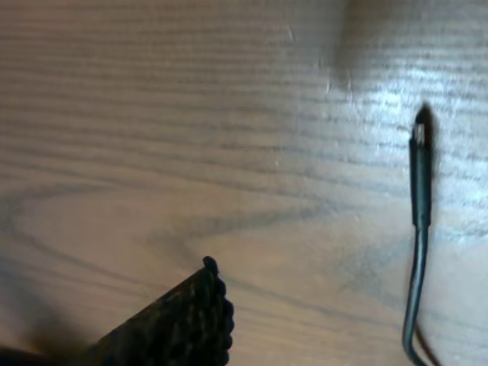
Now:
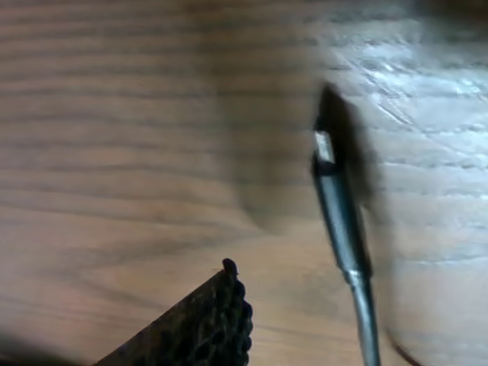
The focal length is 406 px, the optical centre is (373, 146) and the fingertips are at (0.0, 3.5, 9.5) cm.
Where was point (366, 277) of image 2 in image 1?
[426, 226]
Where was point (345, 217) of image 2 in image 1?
[424, 177]
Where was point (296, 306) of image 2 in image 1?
[349, 282]
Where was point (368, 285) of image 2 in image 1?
[427, 234]
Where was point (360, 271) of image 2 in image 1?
[424, 220]
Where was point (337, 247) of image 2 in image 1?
[415, 198]
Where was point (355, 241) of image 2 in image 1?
[427, 195]
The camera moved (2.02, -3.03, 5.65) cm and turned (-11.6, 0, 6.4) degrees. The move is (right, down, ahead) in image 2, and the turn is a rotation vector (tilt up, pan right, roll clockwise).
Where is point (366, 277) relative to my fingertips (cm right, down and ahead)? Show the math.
Match in image 1: (426, 226)
Lens distortion: small
Corrected for the turn = (426, 226) rotated by (11.6, 0, -6.4) degrees = (429, 137)
Parallax in y = 137 - 277 = -140 px
Pixels from centre = 137 - 146 = -9 px
Depth = (focal length * move down - pixels from centre * move ahead) / parallax = (406 * (-3.03) - (-9) * 5.65) / (-140) = (-1230.18 - (-50.85)) / (-140) = -1179.33 / (-140) = 8.4 cm
Right of the camera = (x - centre x) * depth / focal length = (366 - 373) * 8.4 / 406 = -0.1 cm
Down from the camera = (y - centre y) * depth / focal length = (277 - 146) * 8.4 / 406 = 2.7 cm
From the fingertips = (right, down, depth) - fingertips = (-0.1, 2.7, 8.4) - (0.0, 3.5, 9.5) = (-0.1, -0.8, -1.1) cm
Is that point where the fingertips would close? maybe
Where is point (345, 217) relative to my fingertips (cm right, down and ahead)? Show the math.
Match in image 1: (424, 177)
Lens distortion: small
Corrected for the turn = (424, 177) rotated by (11.6, 0, -6.4) degrees = (423, 89)
Parallax in y = 89 - 217 = -128 px
Pixels from centre = 89 - 146 = -57 px
Depth = (focal length * move down - pixels from centre * move ahead) / parallax = (406 * (-3.03) - (-57) * 5.65) / (-128) = (-1230.18 - (-322.05)) / (-128) = -908.13 / (-128) = 7.1 cm
Right of the camera = (x - centre x) * depth / focal length = (345 - 373) * 7.1 / 406 = -0.5 cm
Down from the camera = (y - centre y) * depth / focal length = (217 - 146) * 7.1 / 406 = 1.2 cm
From the fingertips = (right, down, depth) - fingertips = (-0.5, 1.2, 7.1) - (0.0, 3.5, 9.5) = (-0.5, -2.3, -2.4) cm
Is that point where the fingertips would close? no
